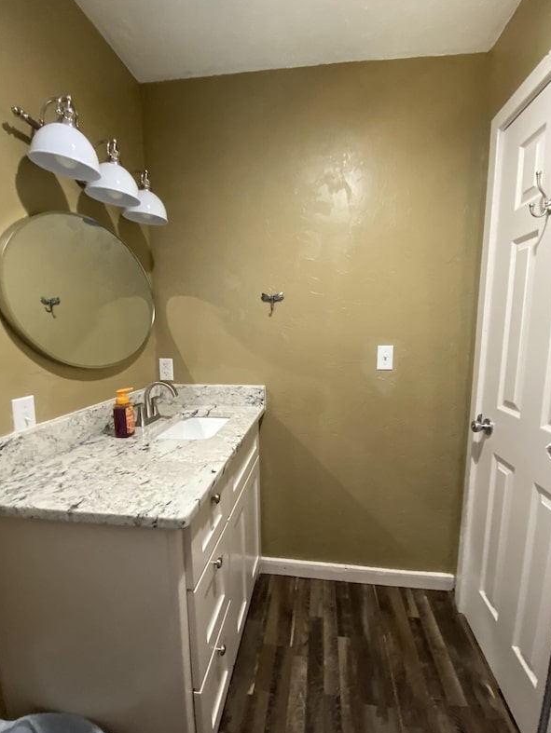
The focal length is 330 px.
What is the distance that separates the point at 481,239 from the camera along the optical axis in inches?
57.5

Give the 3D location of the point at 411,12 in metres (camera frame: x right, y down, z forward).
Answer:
(0.51, -1.31, 1.25)

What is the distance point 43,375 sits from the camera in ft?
3.58

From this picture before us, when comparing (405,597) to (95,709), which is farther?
(405,597)

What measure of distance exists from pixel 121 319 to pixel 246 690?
5.08 feet

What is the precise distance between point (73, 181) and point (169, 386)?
2.78ft

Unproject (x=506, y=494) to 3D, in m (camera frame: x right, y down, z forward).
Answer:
(0.87, 0.48, 1.21)

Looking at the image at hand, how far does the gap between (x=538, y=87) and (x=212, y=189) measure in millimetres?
1283

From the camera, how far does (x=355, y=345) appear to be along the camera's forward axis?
1597mm

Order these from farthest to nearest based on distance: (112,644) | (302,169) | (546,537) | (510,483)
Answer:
(302,169)
(510,483)
(546,537)
(112,644)

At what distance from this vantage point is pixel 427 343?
5.10 feet

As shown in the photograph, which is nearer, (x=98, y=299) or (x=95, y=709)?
(x=95, y=709)

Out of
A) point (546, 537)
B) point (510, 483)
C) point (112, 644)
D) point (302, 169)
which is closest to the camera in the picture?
point (112, 644)

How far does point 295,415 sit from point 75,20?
1771mm

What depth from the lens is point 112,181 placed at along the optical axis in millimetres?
1160

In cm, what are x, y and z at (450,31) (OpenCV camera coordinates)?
(69, -132, 133)

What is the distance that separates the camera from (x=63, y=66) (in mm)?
1179

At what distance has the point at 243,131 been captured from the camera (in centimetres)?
158

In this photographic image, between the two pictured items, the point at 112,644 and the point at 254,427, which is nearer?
the point at 112,644

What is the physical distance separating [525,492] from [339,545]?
0.96 meters

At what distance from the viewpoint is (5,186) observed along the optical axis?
965 mm

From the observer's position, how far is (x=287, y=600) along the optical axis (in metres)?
1.60

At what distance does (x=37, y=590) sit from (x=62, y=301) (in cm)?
88
